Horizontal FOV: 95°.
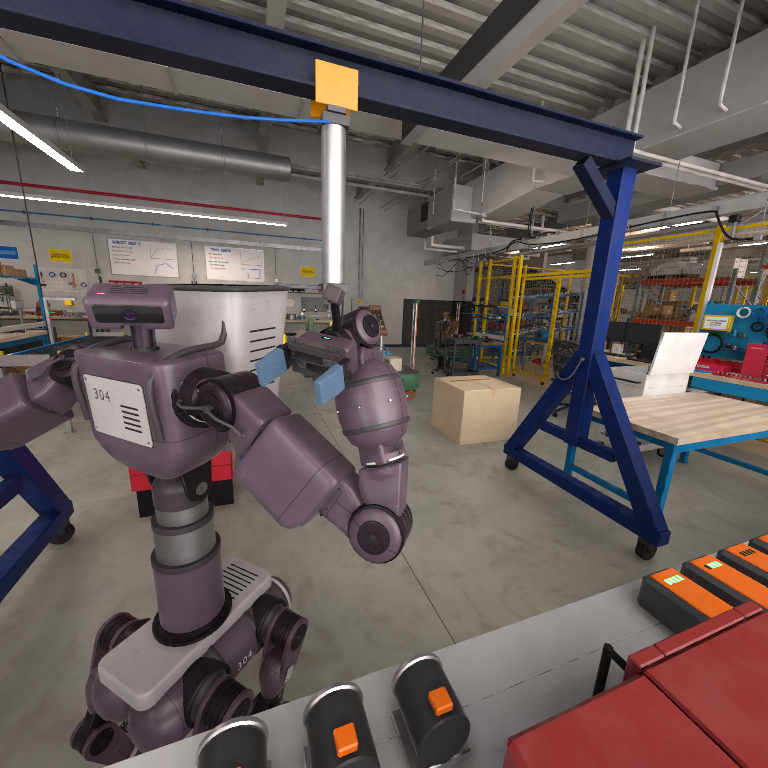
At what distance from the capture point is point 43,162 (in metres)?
7.58

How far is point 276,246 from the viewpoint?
9491mm

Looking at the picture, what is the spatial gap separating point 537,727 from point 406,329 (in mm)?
11294

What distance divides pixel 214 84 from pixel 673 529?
17.746 feet

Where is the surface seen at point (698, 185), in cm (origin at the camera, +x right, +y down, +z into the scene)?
(507.9, -320.6, 566.5)

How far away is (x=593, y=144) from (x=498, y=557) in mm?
2488

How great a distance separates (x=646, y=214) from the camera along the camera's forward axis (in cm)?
1068.0

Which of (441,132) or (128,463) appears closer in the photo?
(128,463)

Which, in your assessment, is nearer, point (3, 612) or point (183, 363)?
point (183, 363)

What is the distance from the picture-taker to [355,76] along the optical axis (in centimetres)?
147.8

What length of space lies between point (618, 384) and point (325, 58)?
3504mm

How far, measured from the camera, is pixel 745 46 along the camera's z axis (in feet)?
11.32

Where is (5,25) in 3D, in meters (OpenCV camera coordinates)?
(-1.268, -1.201, 1.175)

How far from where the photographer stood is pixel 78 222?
8008 mm

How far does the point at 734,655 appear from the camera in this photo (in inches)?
17.10

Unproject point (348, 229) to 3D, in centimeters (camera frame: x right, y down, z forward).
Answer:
(-102.2, -444.7, 1009.6)

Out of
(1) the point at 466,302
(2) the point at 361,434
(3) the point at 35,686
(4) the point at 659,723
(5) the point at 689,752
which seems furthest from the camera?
(1) the point at 466,302

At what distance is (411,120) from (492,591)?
2411 millimetres

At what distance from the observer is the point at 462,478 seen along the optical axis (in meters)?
3.03

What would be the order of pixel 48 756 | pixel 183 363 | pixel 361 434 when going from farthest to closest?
pixel 48 756
pixel 183 363
pixel 361 434

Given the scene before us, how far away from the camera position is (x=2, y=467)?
5.414 feet

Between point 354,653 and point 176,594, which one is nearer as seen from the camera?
point 176,594

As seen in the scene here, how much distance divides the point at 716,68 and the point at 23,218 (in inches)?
474.61
